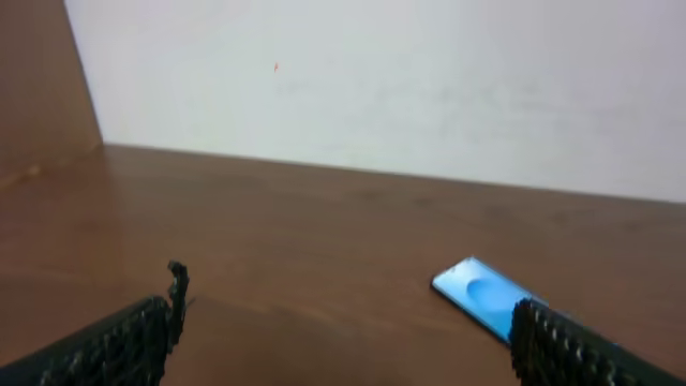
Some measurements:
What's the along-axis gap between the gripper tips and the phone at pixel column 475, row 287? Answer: 8.3 inches forward.
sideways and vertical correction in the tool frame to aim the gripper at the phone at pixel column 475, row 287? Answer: The gripper should go 5.3 inches right and 6.9 inches down.
